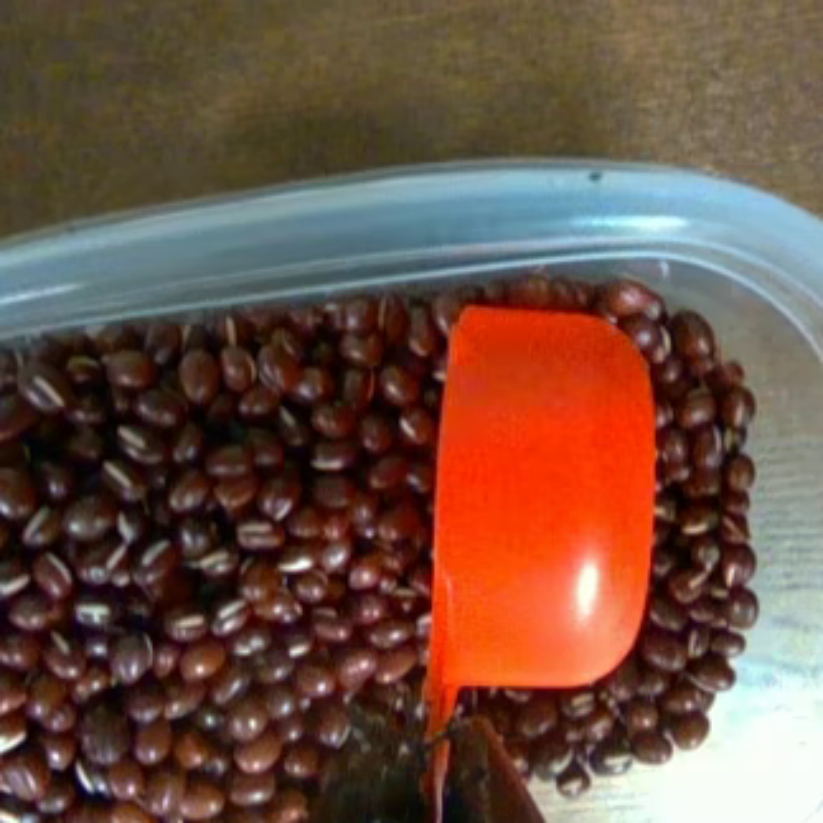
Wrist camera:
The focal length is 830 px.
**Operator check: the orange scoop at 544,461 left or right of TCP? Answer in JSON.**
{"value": "right"}

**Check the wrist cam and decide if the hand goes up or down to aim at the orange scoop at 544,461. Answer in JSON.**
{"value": "up"}

